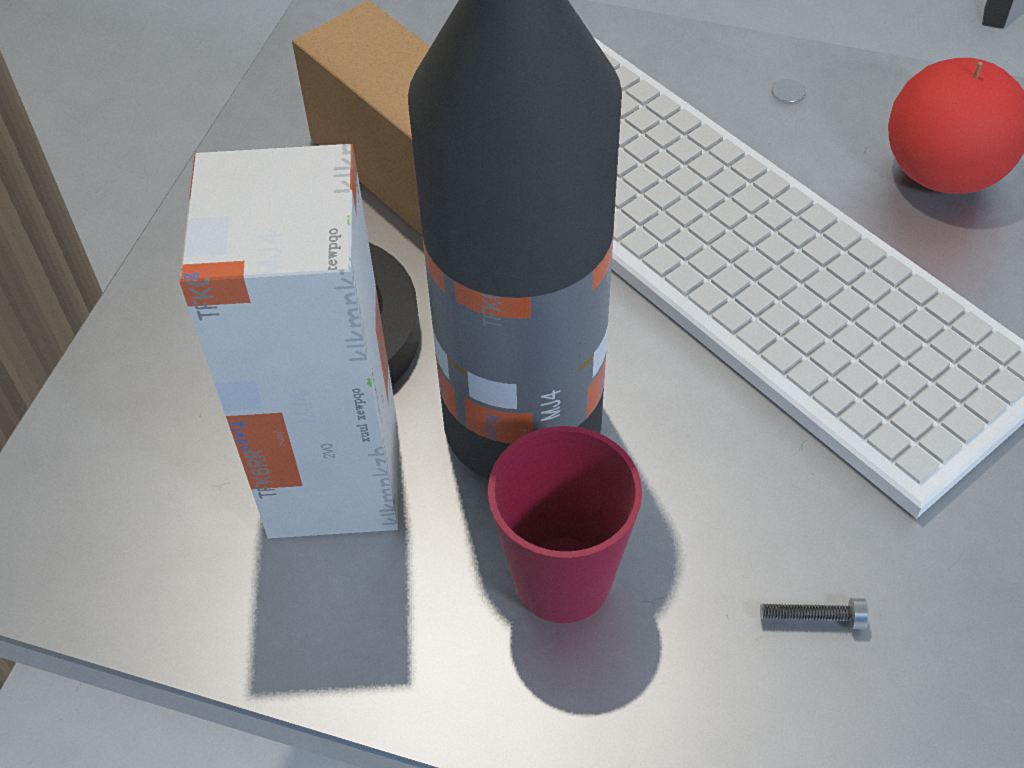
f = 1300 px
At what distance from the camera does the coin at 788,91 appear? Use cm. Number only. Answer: 87.0
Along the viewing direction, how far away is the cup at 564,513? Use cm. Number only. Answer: 65.3
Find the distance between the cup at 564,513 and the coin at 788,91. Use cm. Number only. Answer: 37.5
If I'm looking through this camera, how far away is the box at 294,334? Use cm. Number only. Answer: 54.2
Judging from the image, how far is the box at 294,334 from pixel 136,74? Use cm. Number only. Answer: 168.3
